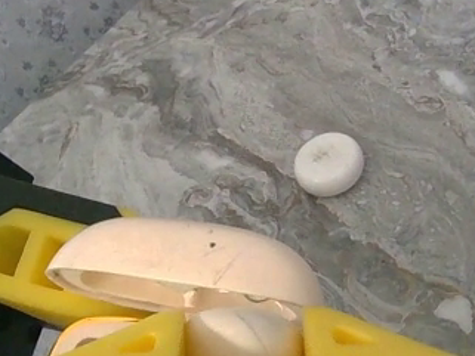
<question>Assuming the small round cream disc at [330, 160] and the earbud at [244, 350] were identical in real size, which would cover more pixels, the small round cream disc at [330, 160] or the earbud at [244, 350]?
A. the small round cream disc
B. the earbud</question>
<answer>B</answer>
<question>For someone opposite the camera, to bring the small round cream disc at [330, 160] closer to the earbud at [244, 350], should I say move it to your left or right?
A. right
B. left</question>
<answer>A</answer>
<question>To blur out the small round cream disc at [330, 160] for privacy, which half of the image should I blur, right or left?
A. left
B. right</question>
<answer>B</answer>
